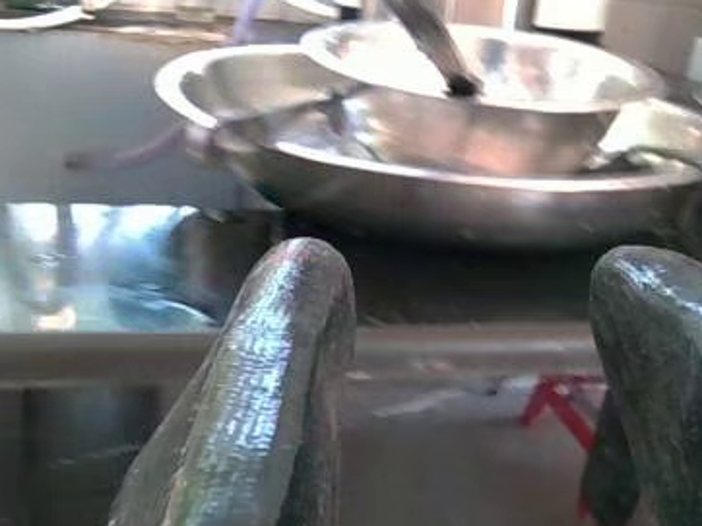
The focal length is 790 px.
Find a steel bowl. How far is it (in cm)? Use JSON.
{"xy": [313, 169], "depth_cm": 21.5}
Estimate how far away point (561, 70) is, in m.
0.302
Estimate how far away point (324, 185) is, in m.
0.218
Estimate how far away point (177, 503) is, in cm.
5.7
